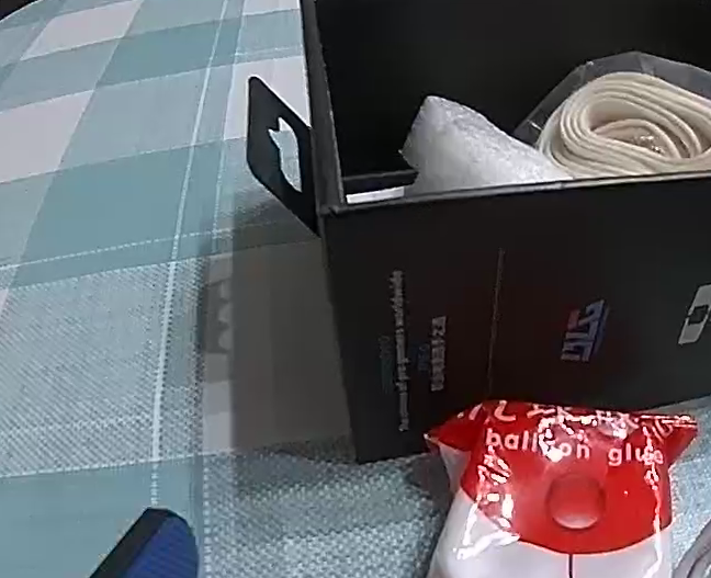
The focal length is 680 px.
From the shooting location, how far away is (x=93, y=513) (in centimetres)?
15.1

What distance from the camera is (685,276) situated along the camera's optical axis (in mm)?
126

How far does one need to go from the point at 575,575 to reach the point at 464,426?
3.9 centimetres

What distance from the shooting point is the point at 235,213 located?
233mm

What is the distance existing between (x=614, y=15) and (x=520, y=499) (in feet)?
0.535

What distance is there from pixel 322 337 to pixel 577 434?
0.269 ft

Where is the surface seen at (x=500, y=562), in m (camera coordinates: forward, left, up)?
(0.113, -0.025, -0.050)

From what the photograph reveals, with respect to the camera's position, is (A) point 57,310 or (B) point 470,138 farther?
(A) point 57,310

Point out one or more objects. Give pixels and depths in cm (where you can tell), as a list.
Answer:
- red-and-white balloon glue pack (557,555): 11.3 cm
- bagged cream rope (651,127)
- black box (662,292): 12.8 cm

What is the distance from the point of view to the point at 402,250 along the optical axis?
11.3 centimetres

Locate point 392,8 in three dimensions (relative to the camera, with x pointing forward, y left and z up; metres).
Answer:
(0.195, -0.009, 0.086)

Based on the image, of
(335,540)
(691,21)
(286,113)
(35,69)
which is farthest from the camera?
(35,69)

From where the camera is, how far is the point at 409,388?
0.454 ft

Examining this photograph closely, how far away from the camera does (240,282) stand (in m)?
0.207

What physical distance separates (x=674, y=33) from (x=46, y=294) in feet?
0.759

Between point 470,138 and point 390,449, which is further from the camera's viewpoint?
point 470,138

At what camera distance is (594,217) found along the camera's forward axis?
11.2cm

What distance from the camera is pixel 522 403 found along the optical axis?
13.5cm
